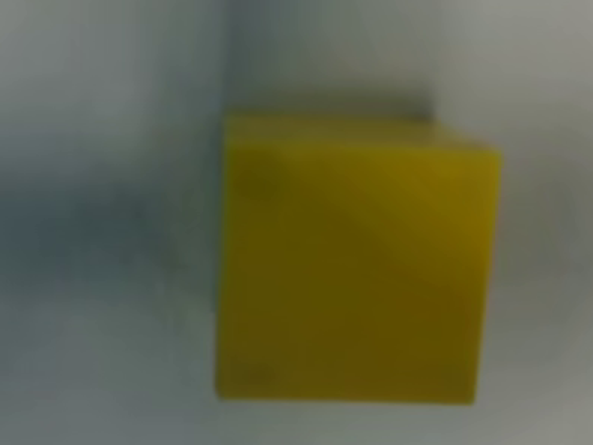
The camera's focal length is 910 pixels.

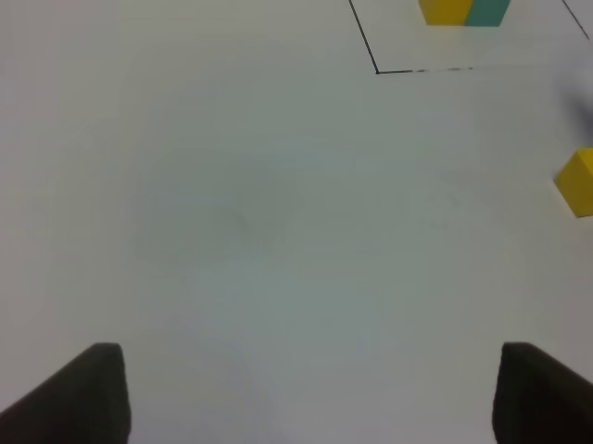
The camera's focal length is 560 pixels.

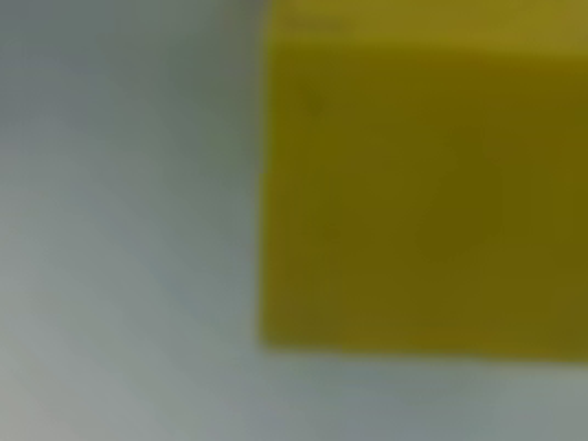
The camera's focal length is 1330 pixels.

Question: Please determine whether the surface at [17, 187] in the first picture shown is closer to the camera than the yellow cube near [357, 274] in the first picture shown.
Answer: No

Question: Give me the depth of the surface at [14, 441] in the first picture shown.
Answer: 173 mm

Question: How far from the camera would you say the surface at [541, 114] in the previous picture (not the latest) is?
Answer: 500 mm

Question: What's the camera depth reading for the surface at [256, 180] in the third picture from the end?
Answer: 129 mm

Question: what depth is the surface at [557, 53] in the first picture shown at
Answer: 165 mm

